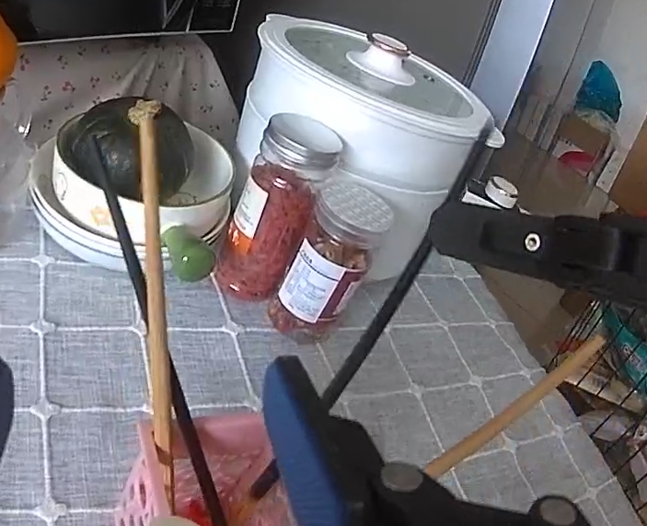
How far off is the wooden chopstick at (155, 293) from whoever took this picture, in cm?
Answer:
19.4
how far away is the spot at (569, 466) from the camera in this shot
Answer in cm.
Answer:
45.0
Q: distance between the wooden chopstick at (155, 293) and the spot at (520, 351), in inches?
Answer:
17.8
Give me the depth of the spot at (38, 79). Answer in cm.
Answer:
49.8
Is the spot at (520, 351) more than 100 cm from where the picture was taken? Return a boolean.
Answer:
False
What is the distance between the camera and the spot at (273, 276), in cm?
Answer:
44.5
